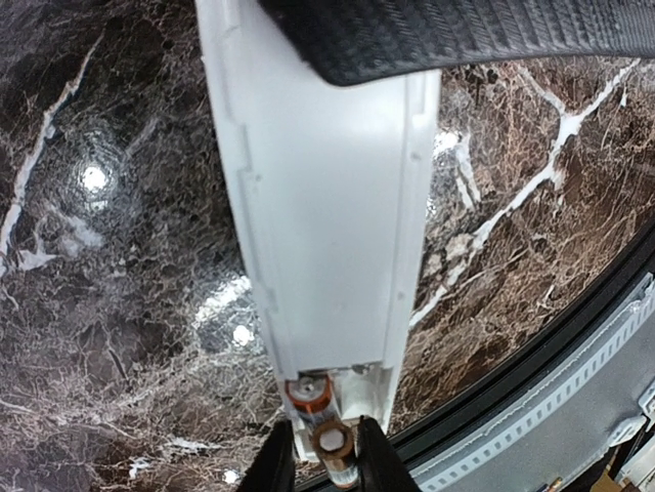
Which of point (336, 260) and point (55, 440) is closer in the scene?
point (336, 260)

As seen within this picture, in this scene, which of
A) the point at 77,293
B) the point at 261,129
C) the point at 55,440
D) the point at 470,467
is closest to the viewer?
the point at 261,129

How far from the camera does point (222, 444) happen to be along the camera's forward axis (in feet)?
0.545

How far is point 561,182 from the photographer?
0.475ft

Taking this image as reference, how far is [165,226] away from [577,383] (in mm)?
325

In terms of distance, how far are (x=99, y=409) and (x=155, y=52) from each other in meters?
0.163

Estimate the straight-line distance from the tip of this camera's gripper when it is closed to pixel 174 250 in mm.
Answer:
80

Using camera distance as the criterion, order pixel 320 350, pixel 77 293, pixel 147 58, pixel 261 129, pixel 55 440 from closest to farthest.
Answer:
pixel 261 129 < pixel 320 350 < pixel 147 58 < pixel 77 293 < pixel 55 440

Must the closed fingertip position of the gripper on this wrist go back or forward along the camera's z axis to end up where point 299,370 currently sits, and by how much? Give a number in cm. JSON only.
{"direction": "back", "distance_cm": 2.1}

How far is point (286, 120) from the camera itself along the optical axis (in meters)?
0.040

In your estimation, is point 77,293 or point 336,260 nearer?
point 336,260

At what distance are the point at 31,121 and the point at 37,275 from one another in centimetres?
6.0

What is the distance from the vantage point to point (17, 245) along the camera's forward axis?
4.05 inches

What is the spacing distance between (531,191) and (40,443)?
30.7 cm

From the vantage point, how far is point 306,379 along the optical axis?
7.4cm

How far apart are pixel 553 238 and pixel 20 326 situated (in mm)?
264

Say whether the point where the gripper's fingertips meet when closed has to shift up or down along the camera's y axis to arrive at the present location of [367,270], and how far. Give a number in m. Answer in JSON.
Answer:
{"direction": "up", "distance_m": 0.050}

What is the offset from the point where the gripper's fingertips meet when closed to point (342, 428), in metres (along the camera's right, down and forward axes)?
(0.003, -0.010, -0.015)

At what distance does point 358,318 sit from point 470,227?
10.0 centimetres

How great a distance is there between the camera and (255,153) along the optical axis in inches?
1.68

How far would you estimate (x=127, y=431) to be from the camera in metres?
0.150

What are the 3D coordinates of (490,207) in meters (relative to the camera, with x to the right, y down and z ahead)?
(0.075, -0.017, 0.141)

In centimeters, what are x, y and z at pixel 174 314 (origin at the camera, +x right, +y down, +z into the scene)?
(-5.7, 2.6, 12.9)

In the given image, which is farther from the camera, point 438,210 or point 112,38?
point 438,210

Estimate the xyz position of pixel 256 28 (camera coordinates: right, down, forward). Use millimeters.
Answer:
(-7, -24, 33)

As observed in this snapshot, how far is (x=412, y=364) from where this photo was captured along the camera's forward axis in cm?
16.8

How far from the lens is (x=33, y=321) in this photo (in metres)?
0.116
